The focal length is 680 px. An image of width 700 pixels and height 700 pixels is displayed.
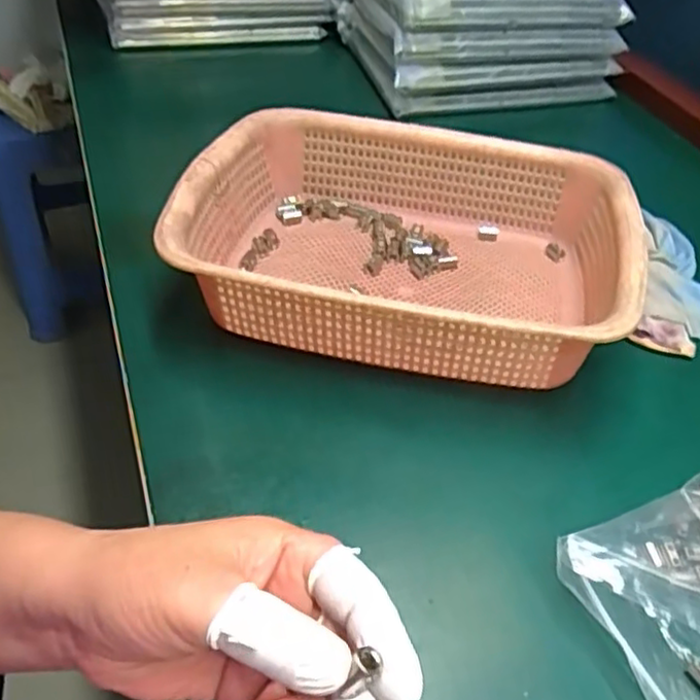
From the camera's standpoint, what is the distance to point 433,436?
401 mm

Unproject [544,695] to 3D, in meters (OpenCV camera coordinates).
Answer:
(0.088, 0.156, 0.297)

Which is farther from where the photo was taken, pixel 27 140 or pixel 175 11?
pixel 27 140

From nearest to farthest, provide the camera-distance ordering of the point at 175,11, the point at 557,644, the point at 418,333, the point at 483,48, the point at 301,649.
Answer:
the point at 301,649 → the point at 557,644 → the point at 418,333 → the point at 483,48 → the point at 175,11

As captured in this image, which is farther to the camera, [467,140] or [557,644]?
[467,140]

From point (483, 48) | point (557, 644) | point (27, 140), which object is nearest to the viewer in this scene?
point (557, 644)

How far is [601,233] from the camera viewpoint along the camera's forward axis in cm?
48.3

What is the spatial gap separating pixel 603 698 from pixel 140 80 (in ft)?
2.577

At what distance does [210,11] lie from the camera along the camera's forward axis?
0.785 meters

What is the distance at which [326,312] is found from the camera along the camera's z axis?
0.401 metres

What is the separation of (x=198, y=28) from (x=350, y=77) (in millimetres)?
187

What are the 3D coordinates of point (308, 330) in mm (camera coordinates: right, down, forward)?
(-24, -11, 422)

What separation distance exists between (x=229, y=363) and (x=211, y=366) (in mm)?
11

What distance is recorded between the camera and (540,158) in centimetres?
51.4

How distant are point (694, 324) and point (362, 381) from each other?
25.2 centimetres

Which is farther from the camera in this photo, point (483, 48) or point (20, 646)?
point (483, 48)

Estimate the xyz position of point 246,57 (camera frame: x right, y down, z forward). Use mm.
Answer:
(-120, -346, 838)

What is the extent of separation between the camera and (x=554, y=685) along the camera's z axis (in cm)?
30.0

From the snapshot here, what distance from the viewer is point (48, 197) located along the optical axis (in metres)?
1.636

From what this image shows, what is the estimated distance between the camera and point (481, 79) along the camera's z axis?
27.65 inches

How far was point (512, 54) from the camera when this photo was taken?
695 millimetres

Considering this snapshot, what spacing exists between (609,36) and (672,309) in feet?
1.225

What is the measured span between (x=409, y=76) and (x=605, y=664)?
1.850ft
